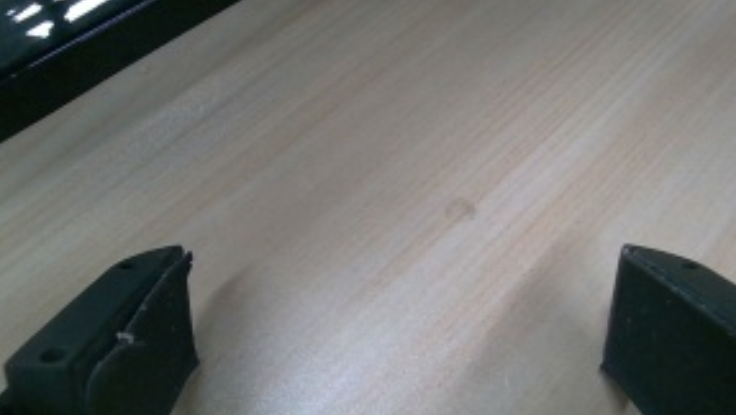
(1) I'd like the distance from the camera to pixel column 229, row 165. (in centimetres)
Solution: Approx. 12.5 cm
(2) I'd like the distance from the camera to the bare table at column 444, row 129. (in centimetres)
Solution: Approx. 13.2 cm
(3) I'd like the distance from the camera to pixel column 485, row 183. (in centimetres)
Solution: Approx. 12.5 cm
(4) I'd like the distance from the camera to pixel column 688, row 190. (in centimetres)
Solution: Approx. 12.5 cm
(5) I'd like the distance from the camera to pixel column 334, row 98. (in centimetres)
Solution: Approx. 13.6 cm
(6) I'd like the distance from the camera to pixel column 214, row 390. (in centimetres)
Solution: Approx. 9.8 cm
